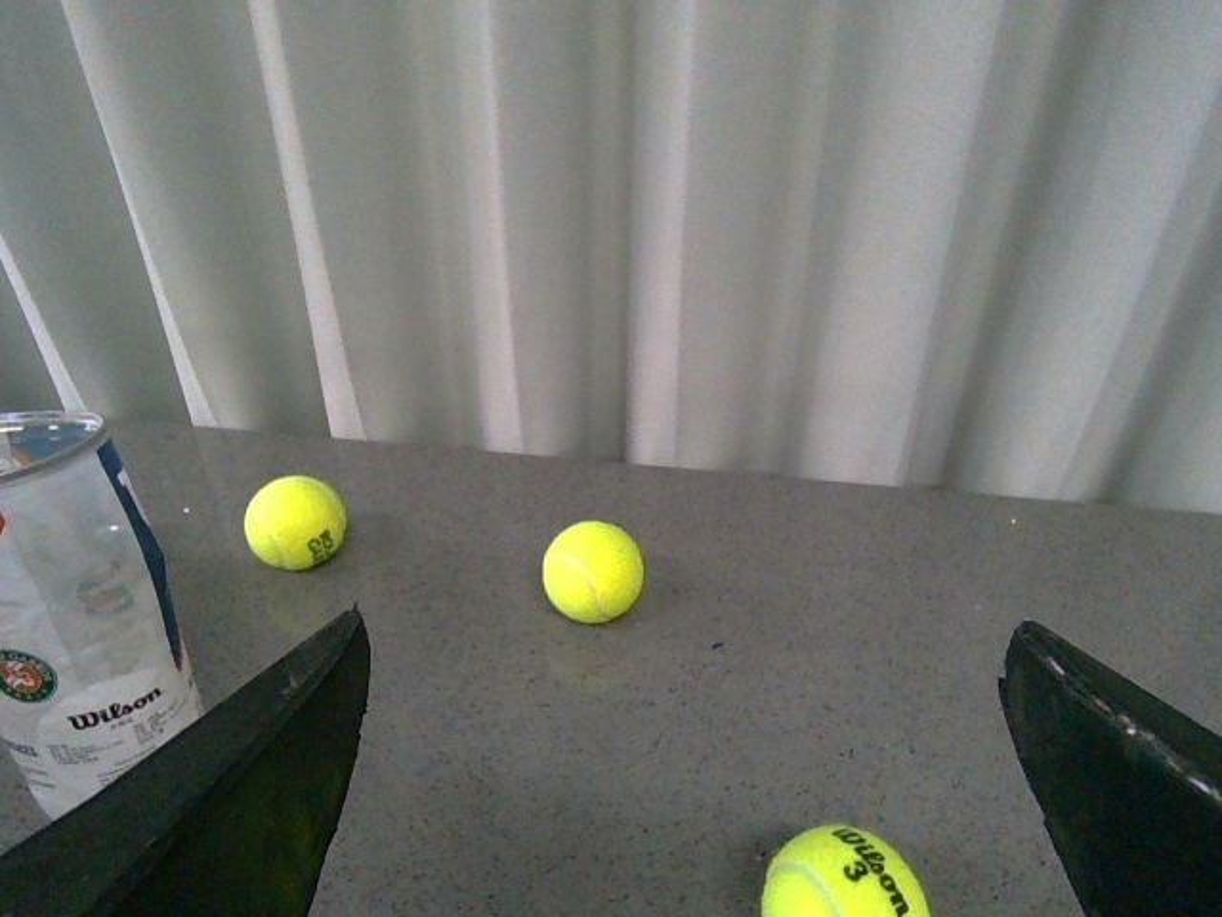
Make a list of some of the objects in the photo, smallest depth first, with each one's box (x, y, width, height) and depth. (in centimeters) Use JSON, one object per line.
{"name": "yellow tennis ball", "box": [762, 825, 168, 92], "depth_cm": 30.3}
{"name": "yellow tennis ball", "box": [542, 522, 101, 101], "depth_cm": 49.8}
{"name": "yellow tennis ball", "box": [244, 476, 104, 95], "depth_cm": 54.6}

